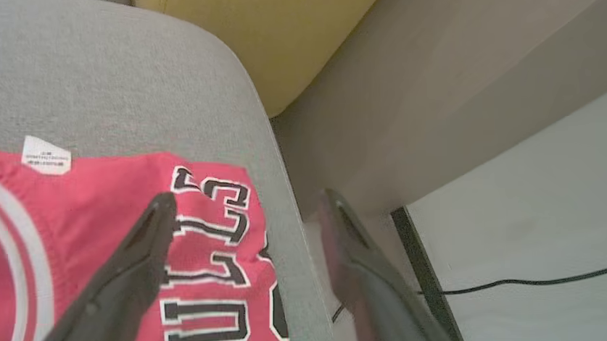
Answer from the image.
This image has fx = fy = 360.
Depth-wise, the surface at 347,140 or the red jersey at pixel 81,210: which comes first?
The red jersey at pixel 81,210.

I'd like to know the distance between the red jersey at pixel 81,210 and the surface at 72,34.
19 cm.

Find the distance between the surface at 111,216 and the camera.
17 cm.

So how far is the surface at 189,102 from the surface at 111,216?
15 cm.

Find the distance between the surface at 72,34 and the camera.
27 cm.

